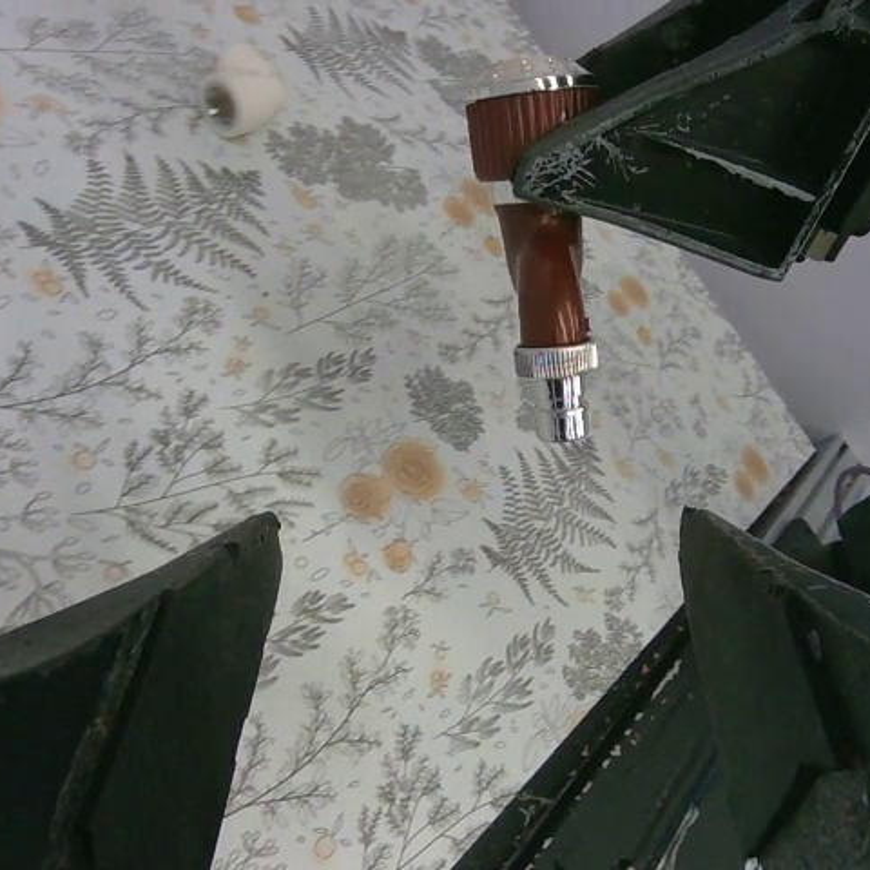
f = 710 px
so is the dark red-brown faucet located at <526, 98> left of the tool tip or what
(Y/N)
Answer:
N
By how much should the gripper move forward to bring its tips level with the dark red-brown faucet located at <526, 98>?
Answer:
approximately 0.109 meters
